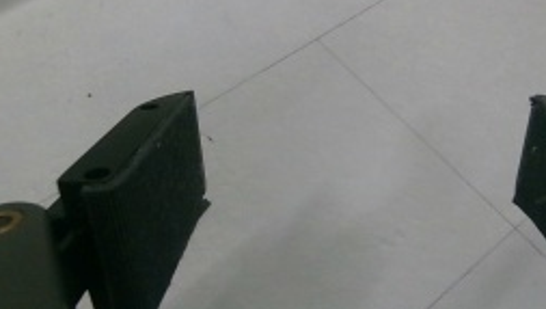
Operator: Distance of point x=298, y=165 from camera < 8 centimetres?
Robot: No.
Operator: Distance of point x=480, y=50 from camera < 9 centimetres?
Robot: No.
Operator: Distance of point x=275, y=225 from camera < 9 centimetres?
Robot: No.
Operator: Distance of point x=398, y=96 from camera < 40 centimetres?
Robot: Yes.
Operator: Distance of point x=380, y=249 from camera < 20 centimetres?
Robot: Yes.
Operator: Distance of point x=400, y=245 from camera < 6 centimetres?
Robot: No.
